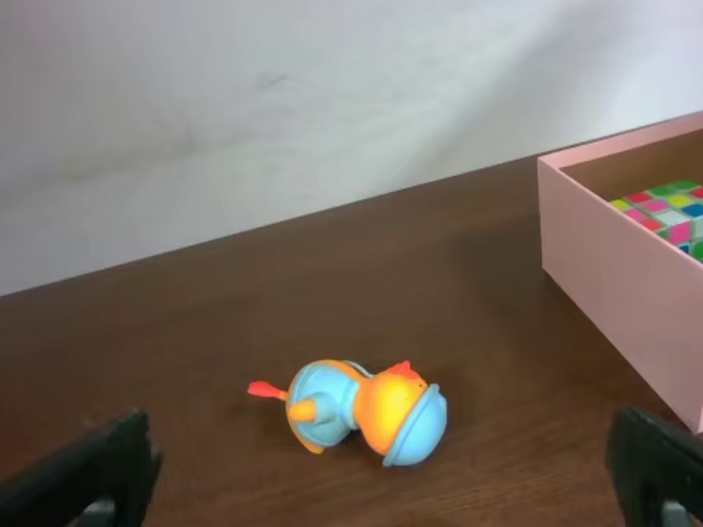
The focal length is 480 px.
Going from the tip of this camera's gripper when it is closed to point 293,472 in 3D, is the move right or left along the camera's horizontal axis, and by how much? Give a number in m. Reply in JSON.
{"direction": "left", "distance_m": 0.042}

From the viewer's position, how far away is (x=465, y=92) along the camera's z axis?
1.888ft

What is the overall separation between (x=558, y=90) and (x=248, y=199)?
0.419 metres

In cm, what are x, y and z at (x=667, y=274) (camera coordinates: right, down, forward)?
(16.1, 0.6, 23.0)

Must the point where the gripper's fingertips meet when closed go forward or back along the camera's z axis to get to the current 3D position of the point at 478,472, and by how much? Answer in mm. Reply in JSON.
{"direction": "forward", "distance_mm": 166}

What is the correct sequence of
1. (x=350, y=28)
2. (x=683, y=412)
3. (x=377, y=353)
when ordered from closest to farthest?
1. (x=683, y=412)
2. (x=377, y=353)
3. (x=350, y=28)

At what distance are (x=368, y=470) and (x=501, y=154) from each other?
0.467 meters

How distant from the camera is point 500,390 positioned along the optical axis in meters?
0.305

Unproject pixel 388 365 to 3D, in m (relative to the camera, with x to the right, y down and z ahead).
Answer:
(0.028, 0.076, 0.353)

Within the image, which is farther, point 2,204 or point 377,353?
point 2,204

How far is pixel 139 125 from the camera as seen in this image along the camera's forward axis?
22.61 inches

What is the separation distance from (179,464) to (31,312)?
0.394 m

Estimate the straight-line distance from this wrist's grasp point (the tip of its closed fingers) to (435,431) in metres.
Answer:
0.184

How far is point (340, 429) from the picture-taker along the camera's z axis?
284 millimetres

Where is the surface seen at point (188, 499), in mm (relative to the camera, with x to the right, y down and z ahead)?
(-101, 147, 302)

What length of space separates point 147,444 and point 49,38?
1.910 feet

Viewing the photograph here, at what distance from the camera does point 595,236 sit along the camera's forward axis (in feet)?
0.972

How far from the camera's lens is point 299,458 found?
11.99 inches

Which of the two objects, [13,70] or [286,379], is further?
[13,70]

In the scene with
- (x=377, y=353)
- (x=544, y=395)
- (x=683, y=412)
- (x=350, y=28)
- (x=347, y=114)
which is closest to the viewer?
(x=683, y=412)

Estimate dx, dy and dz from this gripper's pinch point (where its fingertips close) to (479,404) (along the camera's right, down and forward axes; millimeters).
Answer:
(76, 57, 204)

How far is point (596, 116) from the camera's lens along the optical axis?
598 mm

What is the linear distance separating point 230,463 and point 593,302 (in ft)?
0.889

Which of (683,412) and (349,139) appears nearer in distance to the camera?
(683,412)

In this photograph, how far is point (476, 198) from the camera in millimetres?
547

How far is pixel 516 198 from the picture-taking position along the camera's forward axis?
1.710ft

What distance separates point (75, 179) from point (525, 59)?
0.565 meters
